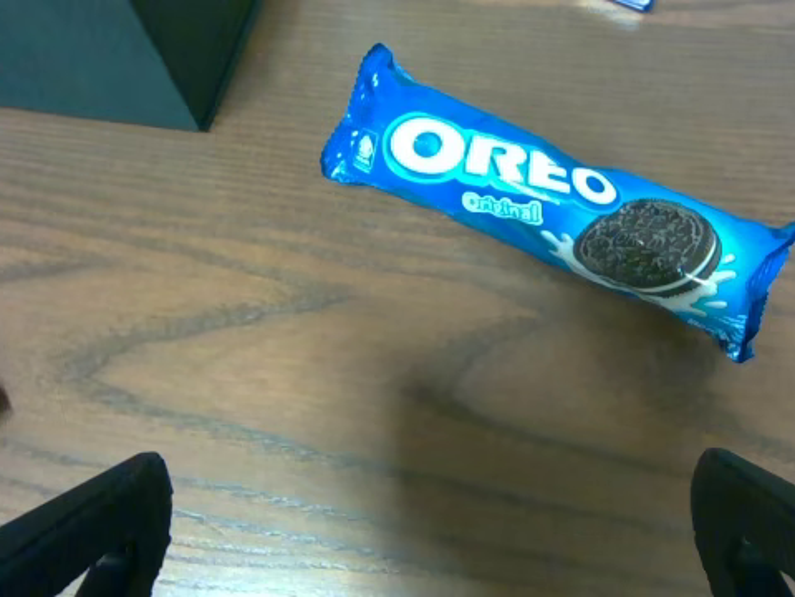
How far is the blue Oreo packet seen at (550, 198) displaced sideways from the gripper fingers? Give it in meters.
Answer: 0.045 m to the right.
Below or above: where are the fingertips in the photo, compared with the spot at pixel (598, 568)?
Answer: Above.
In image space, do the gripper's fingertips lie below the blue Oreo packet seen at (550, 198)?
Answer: Yes.
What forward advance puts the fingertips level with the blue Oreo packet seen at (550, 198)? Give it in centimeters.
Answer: Around 11.8 cm.
